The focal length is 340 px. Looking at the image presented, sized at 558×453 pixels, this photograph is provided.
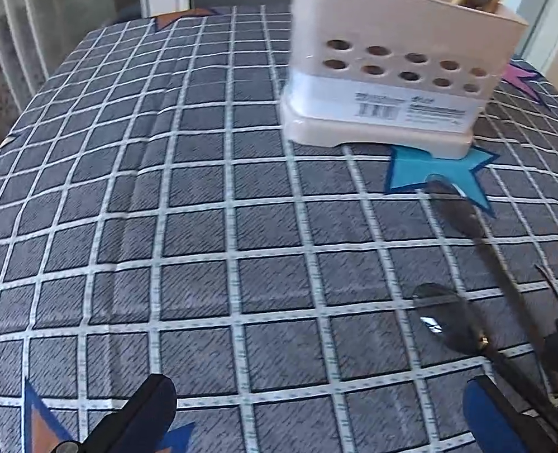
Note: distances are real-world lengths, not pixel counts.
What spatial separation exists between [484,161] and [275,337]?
0.23 m

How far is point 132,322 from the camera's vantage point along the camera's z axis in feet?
0.55

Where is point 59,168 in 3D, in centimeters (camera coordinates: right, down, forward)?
(-18.4, -5.5, 24.5)

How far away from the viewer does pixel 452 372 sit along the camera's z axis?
0.15 m

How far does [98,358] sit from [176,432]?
0.187 feet

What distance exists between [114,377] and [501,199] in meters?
0.29

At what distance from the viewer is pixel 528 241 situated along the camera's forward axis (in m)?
0.21

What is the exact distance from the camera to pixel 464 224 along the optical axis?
0.21 metres

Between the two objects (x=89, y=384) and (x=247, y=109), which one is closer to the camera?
(x=89, y=384)

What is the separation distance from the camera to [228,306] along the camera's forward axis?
0.17 metres

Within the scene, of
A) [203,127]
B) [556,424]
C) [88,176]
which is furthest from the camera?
[203,127]

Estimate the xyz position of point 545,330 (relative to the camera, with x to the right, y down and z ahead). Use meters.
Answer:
(0.169, 0.061, 0.163)

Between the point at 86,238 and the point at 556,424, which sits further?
the point at 86,238

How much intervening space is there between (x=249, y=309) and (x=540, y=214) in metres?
0.24

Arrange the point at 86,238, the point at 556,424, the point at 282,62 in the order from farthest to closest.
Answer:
the point at 282,62, the point at 86,238, the point at 556,424

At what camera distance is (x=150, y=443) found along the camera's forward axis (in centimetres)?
7.8

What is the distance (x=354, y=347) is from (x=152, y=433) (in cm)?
11.0

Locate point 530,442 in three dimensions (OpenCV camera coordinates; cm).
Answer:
(5.9, 5.0, 5.3)

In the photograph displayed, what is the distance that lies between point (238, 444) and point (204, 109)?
0.832ft

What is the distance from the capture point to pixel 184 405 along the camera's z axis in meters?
0.14

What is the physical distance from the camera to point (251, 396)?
5.72 inches

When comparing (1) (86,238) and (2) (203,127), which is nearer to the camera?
(1) (86,238)

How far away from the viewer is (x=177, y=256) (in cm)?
19.1
